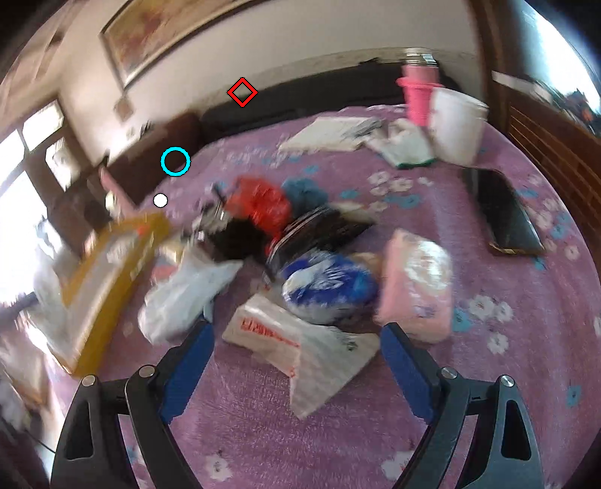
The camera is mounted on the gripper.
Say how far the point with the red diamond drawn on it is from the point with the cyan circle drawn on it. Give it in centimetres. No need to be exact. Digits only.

74

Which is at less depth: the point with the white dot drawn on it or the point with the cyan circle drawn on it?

point with the white dot drawn on it

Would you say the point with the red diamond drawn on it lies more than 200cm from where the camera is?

no

